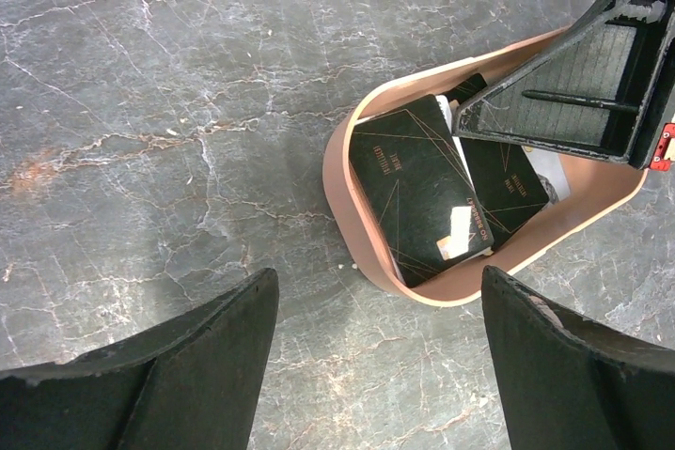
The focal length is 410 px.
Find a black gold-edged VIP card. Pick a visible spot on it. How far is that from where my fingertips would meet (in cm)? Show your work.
Where the fingertips would meet: pixel (378, 277), depth ≈ 14.9 cm
Black gold-edged VIP card: pixel (405, 163), depth ≈ 20.3 cm
Ahead = object depth - fingertip depth = 20.3 - 14.9 = 5.4 cm
Right of the fingertips ≈ 1.3 cm
Down from the fingertips ≈ -5.0 cm
Total distance = √(ahead² + right² + down²) = √(5.4² + 1.3² + (-5.0)²) = 7.5 cm
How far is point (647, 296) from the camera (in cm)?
29.6
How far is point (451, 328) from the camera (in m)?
0.226
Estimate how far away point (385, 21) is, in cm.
22.0
